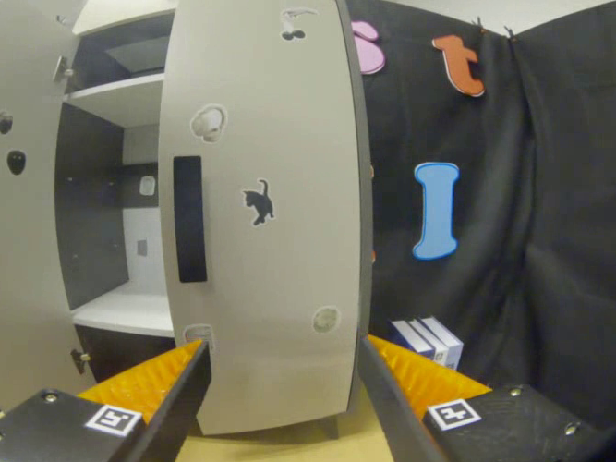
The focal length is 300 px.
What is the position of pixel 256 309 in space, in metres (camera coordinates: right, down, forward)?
(-0.070, 0.124, 0.393)

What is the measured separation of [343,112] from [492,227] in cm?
67.5

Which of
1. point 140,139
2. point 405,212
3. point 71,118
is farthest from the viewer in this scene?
point 405,212

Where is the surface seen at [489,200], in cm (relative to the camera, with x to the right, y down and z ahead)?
(55.6, -9.7, 77.4)

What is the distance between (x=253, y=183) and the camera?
0.373m

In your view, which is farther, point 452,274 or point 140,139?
point 452,274

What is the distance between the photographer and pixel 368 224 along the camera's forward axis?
41.5cm

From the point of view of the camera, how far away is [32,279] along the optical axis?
0.280 meters

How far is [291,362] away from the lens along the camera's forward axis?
0.419 m

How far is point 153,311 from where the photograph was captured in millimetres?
468

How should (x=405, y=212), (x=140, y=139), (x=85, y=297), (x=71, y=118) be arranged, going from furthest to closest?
(x=405, y=212), (x=140, y=139), (x=85, y=297), (x=71, y=118)

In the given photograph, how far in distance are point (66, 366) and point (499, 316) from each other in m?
1.214

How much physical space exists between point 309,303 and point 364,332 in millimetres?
110

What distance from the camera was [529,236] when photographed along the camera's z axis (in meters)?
0.788

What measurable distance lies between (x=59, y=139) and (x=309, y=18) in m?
0.477

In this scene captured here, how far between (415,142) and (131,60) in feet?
2.525

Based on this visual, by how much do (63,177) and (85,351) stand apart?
0.362m

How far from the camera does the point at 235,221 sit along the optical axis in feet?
1.220

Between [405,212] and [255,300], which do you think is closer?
[255,300]

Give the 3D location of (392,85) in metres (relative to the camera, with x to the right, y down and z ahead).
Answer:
(0.247, -0.460, 0.718)

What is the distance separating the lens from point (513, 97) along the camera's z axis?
2.320 ft

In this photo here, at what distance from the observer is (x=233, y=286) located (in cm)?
38.1

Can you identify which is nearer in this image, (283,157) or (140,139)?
(283,157)
